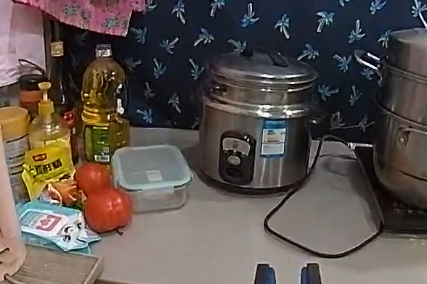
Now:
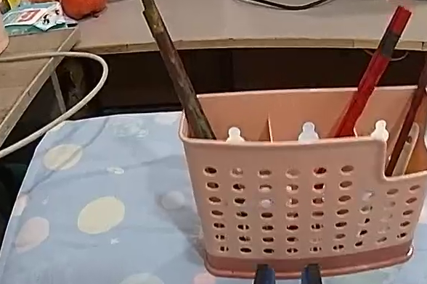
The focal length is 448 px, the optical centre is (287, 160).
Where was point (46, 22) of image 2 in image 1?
[67, 238]
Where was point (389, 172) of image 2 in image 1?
out of view
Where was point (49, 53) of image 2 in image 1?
out of view
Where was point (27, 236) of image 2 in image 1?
out of view
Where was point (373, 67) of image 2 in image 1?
out of view
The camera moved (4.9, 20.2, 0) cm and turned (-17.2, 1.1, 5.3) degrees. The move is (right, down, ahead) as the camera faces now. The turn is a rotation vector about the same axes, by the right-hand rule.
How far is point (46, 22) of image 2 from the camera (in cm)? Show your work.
Match in image 1: (67, 238)
Lens distortion: too large to triangulate
Depth ≈ 66.3 cm
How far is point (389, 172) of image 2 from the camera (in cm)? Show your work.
Match in image 1: out of view, so can't triangulate
Depth ≈ 36.0 cm
